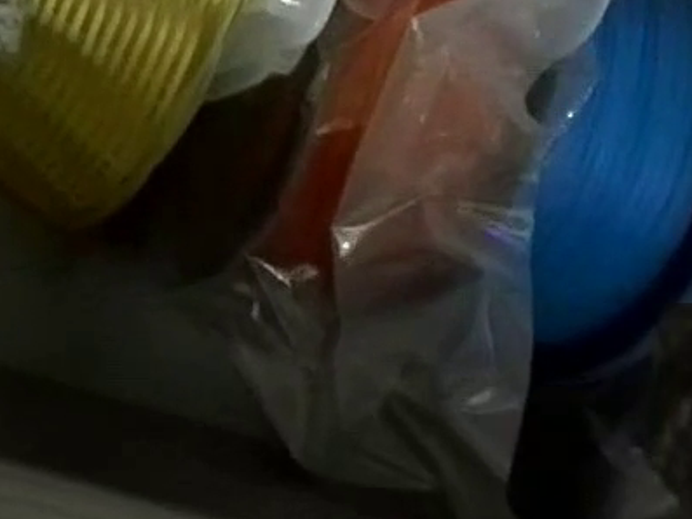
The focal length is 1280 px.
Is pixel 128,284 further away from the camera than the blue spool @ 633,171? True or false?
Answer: true
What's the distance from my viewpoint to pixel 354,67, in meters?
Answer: approximately 0.389 m
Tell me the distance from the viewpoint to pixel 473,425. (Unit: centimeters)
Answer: approximately 39.7 cm
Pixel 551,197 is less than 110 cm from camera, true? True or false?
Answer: true
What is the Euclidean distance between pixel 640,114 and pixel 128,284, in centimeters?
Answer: approximately 25.2 cm
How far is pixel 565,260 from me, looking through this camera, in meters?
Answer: approximately 0.462 m
